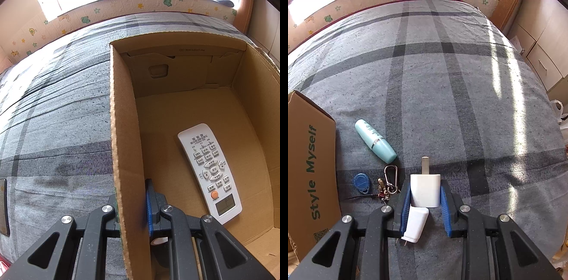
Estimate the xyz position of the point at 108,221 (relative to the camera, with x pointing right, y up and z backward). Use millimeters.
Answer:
(-19, -50, -68)

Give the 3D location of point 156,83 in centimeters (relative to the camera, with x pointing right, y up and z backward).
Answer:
(2.8, 9.3, -20.2)

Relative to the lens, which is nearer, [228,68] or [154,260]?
[154,260]

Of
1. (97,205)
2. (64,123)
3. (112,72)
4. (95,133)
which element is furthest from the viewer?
(64,123)

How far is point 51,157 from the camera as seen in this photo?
0.202m

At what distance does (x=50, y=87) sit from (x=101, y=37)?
31.2cm

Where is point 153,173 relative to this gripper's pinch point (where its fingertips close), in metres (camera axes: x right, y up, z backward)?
(0.022, 0.000, -0.042)

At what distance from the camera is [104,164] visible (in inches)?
7.23

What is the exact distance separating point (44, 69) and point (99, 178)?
1.791ft

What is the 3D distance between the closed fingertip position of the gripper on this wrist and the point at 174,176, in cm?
6.2

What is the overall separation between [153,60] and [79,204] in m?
0.229

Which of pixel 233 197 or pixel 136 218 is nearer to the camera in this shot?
pixel 136 218

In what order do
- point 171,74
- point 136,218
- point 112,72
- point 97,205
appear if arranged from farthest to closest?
point 171,74 > point 97,205 > point 112,72 > point 136,218

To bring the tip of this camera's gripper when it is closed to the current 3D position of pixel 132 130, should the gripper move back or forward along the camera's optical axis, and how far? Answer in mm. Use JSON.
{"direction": "back", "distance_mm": 24}

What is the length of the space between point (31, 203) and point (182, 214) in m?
0.258

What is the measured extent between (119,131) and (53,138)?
0.212 meters

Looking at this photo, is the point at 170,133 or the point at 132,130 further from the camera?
the point at 170,133

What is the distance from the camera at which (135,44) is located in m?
0.136

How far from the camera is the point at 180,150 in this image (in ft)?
0.583

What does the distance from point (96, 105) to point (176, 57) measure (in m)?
0.165

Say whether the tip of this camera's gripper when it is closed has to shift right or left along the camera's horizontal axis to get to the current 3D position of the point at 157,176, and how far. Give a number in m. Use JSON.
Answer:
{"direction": "right", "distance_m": 0.028}

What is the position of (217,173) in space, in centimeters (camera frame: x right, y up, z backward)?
(9.5, -4.0, -13.8)

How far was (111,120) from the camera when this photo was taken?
8.0cm

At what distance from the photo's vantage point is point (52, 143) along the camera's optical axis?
0.217 m

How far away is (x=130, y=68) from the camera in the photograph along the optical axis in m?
0.170

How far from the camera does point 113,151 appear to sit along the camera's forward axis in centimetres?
7.2

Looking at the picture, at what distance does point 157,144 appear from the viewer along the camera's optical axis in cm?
18.5
